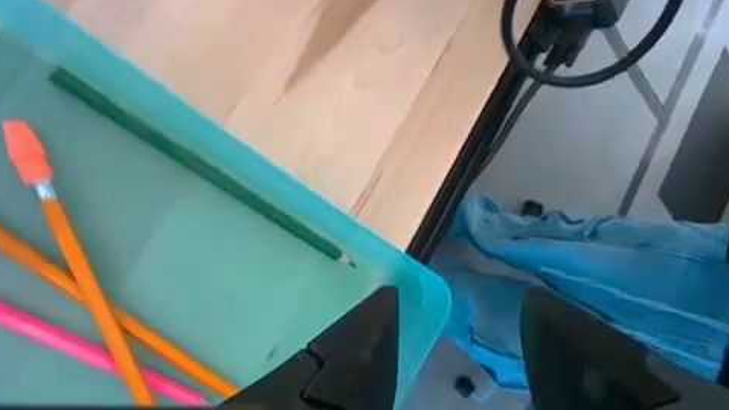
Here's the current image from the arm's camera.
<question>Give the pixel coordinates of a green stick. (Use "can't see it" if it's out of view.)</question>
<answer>(192, 162)</answer>
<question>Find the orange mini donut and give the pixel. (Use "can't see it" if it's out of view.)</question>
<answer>can't see it</answer>
